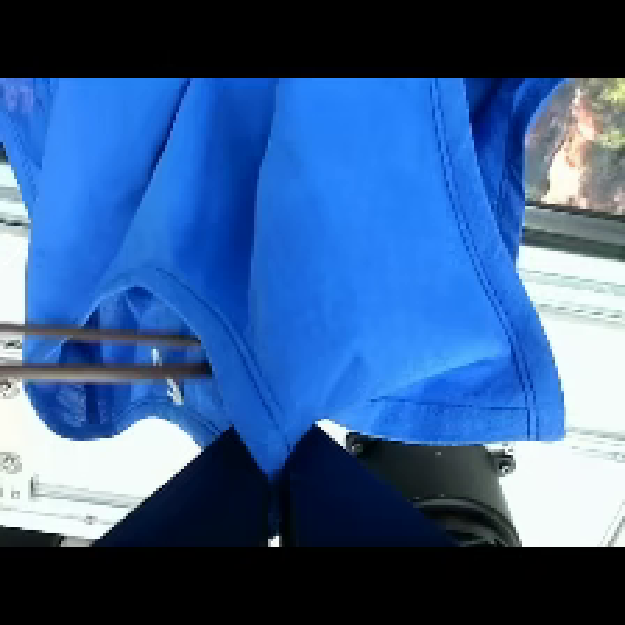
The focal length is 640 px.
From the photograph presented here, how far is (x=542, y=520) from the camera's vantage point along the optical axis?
0.496 meters

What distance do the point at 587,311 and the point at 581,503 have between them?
0.544 ft

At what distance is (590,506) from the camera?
1.592ft

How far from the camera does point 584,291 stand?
1.306ft

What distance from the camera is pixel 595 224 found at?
37.7 cm

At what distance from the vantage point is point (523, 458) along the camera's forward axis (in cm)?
46.8

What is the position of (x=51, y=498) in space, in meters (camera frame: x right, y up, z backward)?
(-0.179, -0.124, -0.520)

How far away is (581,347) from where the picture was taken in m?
0.418

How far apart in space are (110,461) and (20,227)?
0.631ft

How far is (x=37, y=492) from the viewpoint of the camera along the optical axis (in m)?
0.517

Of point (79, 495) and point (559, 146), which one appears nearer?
point (559, 146)

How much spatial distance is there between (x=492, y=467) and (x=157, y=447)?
0.242 metres

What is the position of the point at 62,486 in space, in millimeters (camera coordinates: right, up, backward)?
(-167, -113, -513)

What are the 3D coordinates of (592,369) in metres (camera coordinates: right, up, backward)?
(0.213, -0.016, -0.425)

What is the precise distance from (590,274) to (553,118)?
0.101m

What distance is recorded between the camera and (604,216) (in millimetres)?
374

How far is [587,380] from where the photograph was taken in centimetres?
43.0

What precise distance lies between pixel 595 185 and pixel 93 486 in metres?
0.411
